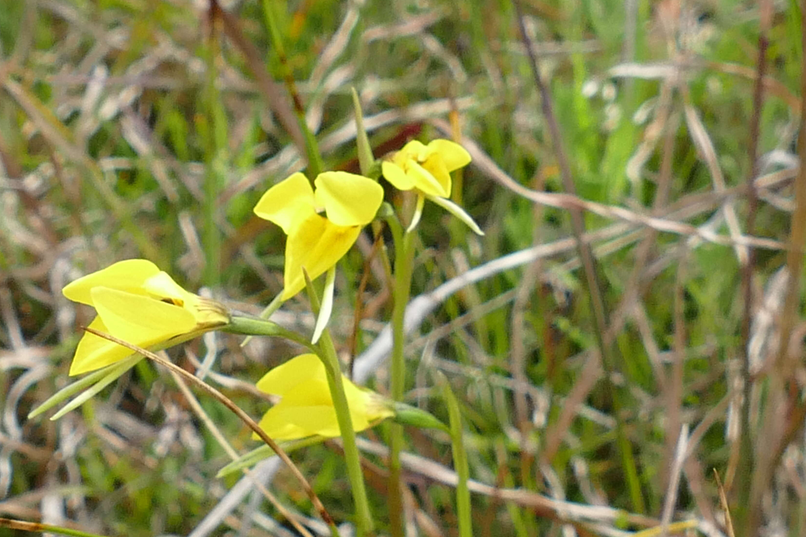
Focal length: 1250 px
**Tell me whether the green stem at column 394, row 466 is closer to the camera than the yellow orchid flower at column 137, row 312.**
no

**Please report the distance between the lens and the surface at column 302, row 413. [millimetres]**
Maybe 176 millimetres.

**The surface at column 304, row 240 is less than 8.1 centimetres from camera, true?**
no

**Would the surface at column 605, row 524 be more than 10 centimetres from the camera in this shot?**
yes

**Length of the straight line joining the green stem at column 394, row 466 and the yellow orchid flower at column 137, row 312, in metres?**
It's about 0.048 metres.

